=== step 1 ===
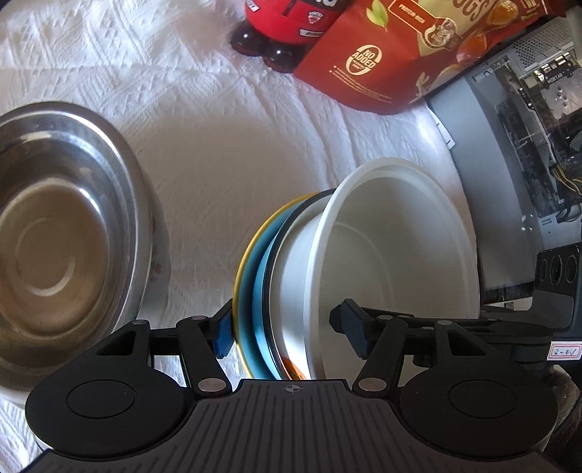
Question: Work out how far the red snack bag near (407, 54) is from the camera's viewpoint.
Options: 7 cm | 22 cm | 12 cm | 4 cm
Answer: 22 cm

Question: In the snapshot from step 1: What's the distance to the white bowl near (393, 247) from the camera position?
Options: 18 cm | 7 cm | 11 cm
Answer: 18 cm

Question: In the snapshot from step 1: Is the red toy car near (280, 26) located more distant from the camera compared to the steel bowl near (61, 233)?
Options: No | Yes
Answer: Yes

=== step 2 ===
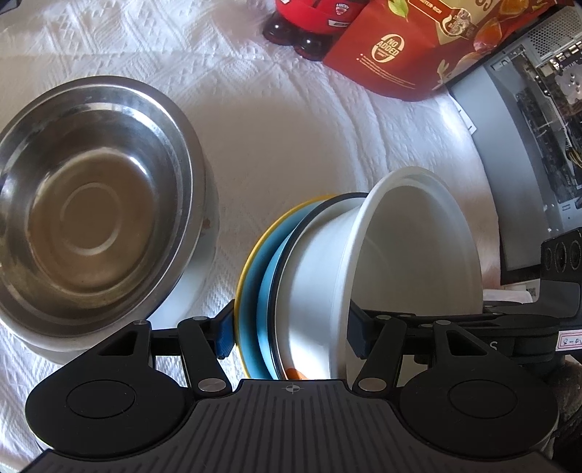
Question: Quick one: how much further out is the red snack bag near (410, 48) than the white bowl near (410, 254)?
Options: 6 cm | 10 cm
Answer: 6 cm

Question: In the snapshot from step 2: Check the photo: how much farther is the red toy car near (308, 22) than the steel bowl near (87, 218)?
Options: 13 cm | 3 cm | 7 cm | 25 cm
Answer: 7 cm

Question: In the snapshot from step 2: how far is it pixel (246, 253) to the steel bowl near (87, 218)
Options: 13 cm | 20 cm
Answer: 13 cm

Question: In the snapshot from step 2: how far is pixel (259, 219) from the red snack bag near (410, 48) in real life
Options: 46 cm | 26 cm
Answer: 26 cm

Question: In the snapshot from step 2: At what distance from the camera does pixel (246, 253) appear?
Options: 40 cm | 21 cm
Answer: 21 cm

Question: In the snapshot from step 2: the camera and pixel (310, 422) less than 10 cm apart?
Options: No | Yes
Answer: Yes

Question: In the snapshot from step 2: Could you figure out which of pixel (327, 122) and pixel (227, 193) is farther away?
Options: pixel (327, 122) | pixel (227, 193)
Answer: pixel (327, 122)

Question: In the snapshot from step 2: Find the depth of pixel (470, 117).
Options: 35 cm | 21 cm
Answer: 35 cm

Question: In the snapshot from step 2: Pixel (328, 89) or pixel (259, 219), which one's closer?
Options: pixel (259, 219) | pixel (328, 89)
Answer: pixel (259, 219)

